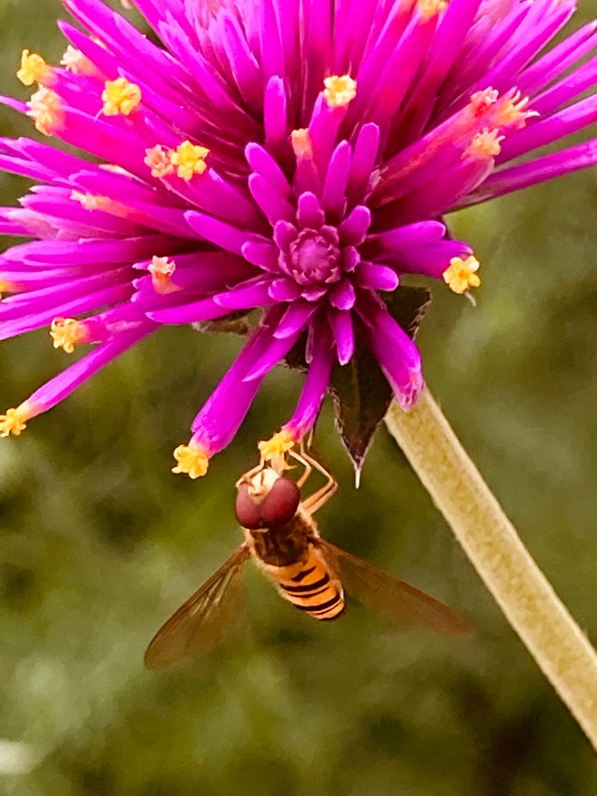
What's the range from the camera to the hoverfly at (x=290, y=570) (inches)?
3 inches
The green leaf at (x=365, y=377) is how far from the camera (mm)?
72 millimeters
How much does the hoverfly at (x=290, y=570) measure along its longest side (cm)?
2 centimeters
